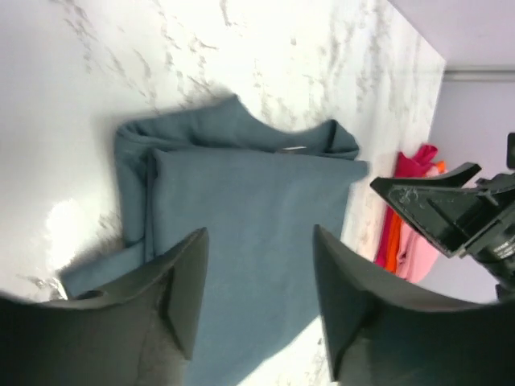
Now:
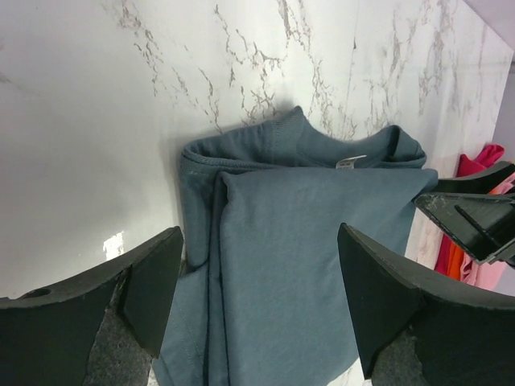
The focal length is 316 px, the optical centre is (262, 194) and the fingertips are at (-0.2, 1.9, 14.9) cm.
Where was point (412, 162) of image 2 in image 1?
[348, 154]
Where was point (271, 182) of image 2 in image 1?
[208, 163]
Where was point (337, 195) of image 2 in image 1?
[271, 177]
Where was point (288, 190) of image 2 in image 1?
[226, 173]
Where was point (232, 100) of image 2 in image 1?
[169, 84]
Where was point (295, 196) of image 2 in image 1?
[233, 179]
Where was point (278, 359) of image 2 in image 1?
[218, 334]
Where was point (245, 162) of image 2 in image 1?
[181, 144]
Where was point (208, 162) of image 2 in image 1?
[144, 142]
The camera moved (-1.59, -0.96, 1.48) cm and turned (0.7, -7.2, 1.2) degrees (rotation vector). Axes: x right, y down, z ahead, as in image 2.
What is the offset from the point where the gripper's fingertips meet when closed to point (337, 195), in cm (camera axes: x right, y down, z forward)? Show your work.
Match in image 1: (271, 177)
Lens distortion: small
With the camera's turn undone = (271, 177) rotated by (-0.7, 7.2, -1.2) degrees = (311, 180)
Parallax in x = 311 - 337 = -26 px
Pixels from centre = 311 - 262 = 49 px
Depth = (focal length × move right - pixels from centre × move ahead) / parallax = (316 × (-1.59) - 49 × 1.48) / (-26) = (-502.44 - 72.52) / (-26) = -574.96 / (-26) = 22.1 cm
Right of the camera = (x - centre x) × depth / focal length = (337 - 262) × 22.1 / 316 = 5.2 cm
Down from the camera = (y - centre y) × depth / focal length = (195 - 194) × 22.1 / 316 = 0.1 cm
Offset = (right, down, depth) - fingertips = (5.2, 0.1, 22.1) - (-0.2, 1.9, 14.9) = (5.4, -1.8, 7.2) cm
Would the fingertips close on that exact spot? no
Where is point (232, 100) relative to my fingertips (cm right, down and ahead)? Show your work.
Match in image 1: (169, 84)
Lens distortion: small
With the camera's turn undone = (169, 84) rotated by (-0.7, 7.2, -1.2) degrees = (209, 93)
Parallax in x = 209 - 232 = -23 px
Pixels from centre = 209 - 262 = -53 px
Depth = (focal length × move right - pixels from centre × move ahead) / parallax = (316 × (-1.59) - (-53) × 1.48) / (-23) = (-502.44 - (-78.44)) / (-23) = -424 / (-23) = 18.4 cm
Right of the camera = (x - centre x) × depth / focal length = (232 - 262) × 18.4 / 316 = -1.7 cm
Down from the camera = (y - centre y) × depth / focal length = (100 - 194) × 18.4 / 316 = -5.5 cm
Offset = (right, down, depth) - fingertips = (-1.7, -5.5, 18.4) - (-0.2, 1.9, 14.9) = (-1.5, -7.4, 3.5) cm
Would the fingertips close on that exact spot? no
